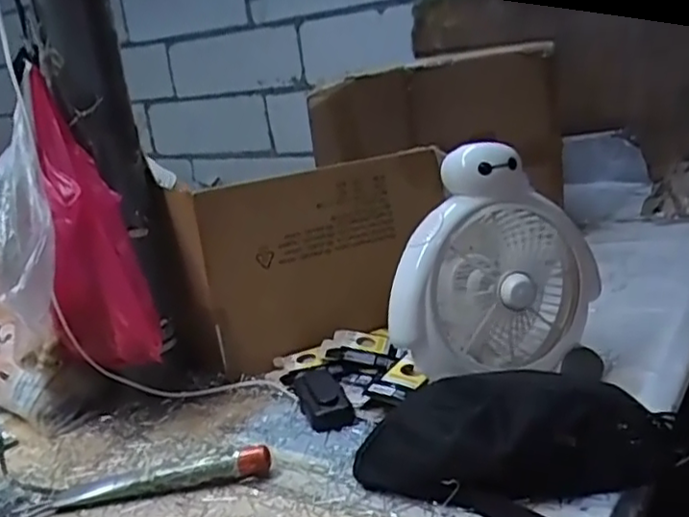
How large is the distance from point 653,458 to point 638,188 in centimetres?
112.7

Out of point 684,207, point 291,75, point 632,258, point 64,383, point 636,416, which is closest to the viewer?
point 636,416

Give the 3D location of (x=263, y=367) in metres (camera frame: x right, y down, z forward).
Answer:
(-0.109, 0.147, 0.898)

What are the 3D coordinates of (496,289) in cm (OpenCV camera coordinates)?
(16.8, 3.5, 73.4)

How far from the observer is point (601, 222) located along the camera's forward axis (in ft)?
4.515

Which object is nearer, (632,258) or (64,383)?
(64,383)

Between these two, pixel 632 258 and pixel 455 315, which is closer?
pixel 455 315

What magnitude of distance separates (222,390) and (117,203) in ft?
0.863

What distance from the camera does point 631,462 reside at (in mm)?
540

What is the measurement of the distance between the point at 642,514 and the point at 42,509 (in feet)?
1.794

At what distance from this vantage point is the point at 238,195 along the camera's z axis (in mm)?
812

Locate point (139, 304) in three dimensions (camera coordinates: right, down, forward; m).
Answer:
(-0.225, 0.050, 0.735)

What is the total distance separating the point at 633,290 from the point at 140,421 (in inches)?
28.31

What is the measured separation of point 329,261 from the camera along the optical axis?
0.910m

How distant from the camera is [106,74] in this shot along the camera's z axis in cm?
77.9

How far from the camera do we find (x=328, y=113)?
134.9 cm

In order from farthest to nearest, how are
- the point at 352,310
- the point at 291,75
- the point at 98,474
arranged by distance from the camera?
the point at 291,75
the point at 352,310
the point at 98,474

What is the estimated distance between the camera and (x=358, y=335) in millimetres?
880

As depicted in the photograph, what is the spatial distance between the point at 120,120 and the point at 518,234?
49.4cm

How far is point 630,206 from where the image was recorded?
4.740ft

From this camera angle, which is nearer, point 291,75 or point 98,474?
point 98,474

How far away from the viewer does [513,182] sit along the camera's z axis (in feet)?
2.319

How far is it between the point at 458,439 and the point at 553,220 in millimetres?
291
